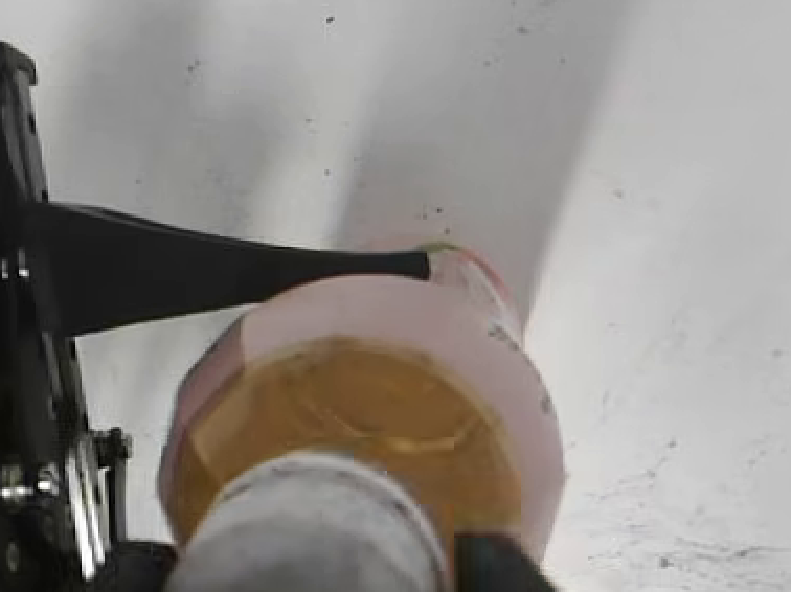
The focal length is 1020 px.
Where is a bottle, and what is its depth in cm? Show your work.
Pixel: (369, 417)
Edge pixels: (168, 518), (555, 513)
Span in the image = √((555 - 168)² + (518 - 513)²) = 387 px
Physical span ≈ 5.9 cm
Depth = focal length × physical span / span in the image = 1020 × 5.9 / 387 = 15.6 cm
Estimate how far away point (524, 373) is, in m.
0.158
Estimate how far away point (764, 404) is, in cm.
30.7
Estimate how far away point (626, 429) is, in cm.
31.5
